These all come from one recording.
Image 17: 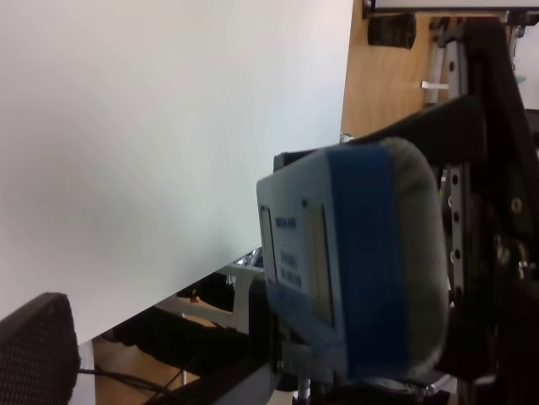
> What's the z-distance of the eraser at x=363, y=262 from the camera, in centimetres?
10.2 cm.
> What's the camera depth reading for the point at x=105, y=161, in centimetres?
37.0 cm.
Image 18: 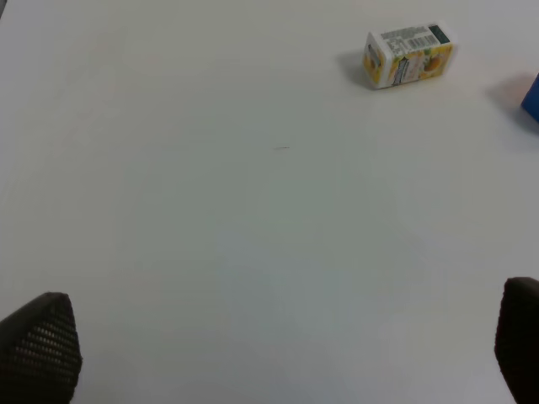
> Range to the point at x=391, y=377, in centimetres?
34.8 cm.
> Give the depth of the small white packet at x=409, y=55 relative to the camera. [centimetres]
46.9 cm.
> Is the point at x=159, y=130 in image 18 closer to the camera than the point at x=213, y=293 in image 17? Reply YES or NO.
YES.
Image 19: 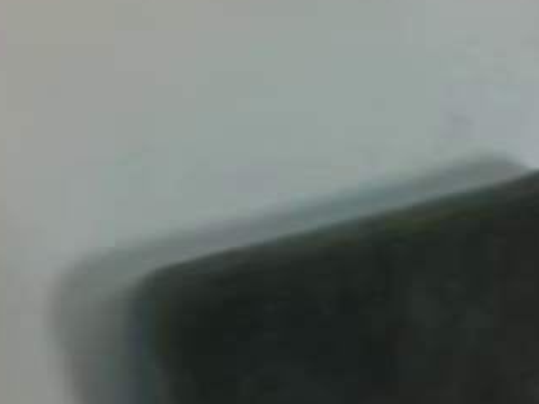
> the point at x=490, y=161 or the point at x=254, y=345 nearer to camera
The point at x=254, y=345.
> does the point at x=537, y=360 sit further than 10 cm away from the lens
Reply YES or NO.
YES.
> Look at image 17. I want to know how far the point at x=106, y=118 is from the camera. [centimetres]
36.5 cm.
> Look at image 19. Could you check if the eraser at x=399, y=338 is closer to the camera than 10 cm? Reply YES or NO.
NO.
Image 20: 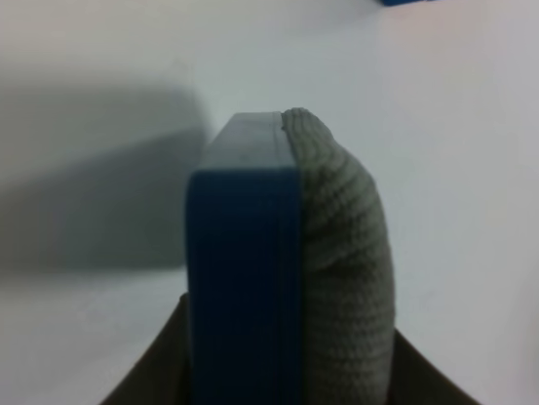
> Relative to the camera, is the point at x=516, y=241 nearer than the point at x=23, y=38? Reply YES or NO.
NO.
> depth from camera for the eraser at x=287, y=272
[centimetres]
6.9 cm.
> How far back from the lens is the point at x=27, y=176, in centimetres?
15.3 cm.
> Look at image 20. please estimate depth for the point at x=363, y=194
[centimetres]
7.1 cm.
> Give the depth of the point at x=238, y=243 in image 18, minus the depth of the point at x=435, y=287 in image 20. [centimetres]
13.6 cm.
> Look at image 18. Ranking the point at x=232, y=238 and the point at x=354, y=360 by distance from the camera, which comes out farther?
The point at x=232, y=238.
